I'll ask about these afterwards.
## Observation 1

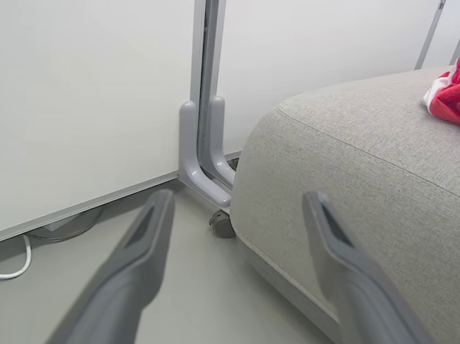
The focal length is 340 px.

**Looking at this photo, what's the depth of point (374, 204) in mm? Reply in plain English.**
The distance between the lens and point (374, 204) is 350 millimeters.

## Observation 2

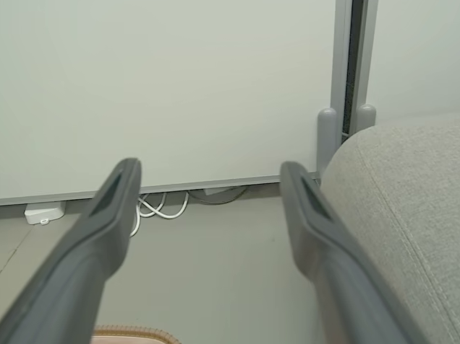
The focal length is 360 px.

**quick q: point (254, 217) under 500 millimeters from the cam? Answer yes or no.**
no

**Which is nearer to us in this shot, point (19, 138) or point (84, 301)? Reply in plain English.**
Of point (19, 138) and point (84, 301), the lower depth value goes to point (84, 301).

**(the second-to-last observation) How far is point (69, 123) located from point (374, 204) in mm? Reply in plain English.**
From point (69, 123) to point (374, 204) it is 482 millimeters.

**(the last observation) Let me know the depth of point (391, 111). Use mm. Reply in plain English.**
The distance from the camera to point (391, 111) is 751 millimeters.

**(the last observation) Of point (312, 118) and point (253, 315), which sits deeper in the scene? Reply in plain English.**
Comparing how far point (312, 118) and point (253, 315) are from the camera, the farther is point (312, 118).

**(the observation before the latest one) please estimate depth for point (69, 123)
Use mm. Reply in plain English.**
The distance between the lens and point (69, 123) is 568 millimeters.

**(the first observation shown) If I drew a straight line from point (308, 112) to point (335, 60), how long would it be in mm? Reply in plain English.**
Between point (308, 112) and point (335, 60), the distance is 626 millimeters.

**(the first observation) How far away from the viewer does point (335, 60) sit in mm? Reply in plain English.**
The distance between the lens and point (335, 60) is 985 millimeters.

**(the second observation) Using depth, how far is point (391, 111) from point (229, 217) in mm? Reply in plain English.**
Taking depth into account, point (391, 111) and point (229, 217) are 431 millimeters apart.

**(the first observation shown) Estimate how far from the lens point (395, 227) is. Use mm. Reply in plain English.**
Along the camera's viewing axis, point (395, 227) is 335 millimeters out.

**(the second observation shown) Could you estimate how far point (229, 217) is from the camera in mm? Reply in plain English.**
Point (229, 217) appears at a camera distance of 852 millimeters.

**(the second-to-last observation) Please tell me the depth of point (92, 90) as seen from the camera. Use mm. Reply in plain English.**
Point (92, 90) has a depth from the camera of 567 millimeters.

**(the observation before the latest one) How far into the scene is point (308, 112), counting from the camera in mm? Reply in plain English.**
The camera is separated from point (308, 112) by 449 millimeters.

